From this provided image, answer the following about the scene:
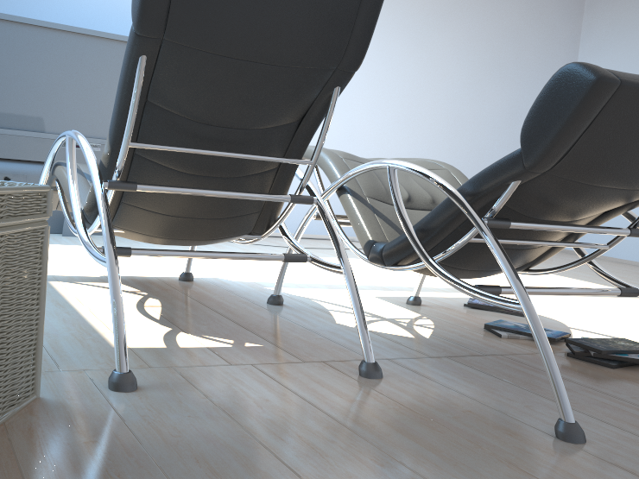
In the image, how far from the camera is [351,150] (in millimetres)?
7029

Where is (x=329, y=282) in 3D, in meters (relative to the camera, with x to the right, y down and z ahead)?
(0.05, 0.24, 4.26)

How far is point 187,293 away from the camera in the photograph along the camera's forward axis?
3.48 metres

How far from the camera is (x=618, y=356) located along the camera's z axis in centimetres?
280

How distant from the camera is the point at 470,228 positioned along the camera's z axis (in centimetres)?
252

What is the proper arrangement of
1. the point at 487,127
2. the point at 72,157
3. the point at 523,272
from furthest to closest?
the point at 487,127 → the point at 523,272 → the point at 72,157

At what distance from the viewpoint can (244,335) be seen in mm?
2730

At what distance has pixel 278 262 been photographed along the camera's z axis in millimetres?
4936

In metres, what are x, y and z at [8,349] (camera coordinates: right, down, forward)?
(-0.68, 0.24, 1.67)

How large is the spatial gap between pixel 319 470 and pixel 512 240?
120 centimetres

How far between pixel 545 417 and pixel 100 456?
1.20m

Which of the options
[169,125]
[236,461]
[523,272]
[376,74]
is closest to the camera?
[236,461]

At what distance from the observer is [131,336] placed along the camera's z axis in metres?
2.55

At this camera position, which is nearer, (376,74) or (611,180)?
(611,180)

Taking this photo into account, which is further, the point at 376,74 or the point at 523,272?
the point at 376,74

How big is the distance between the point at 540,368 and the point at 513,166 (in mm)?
858

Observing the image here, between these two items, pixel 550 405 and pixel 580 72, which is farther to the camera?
pixel 550 405

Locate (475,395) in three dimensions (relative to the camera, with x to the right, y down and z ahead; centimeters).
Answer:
(45, 45, 224)

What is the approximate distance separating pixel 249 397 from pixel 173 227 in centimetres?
86

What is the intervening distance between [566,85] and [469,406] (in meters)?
0.90

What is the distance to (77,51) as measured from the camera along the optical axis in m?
5.32

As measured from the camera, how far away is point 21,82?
5139mm

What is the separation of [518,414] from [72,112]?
4.21 meters
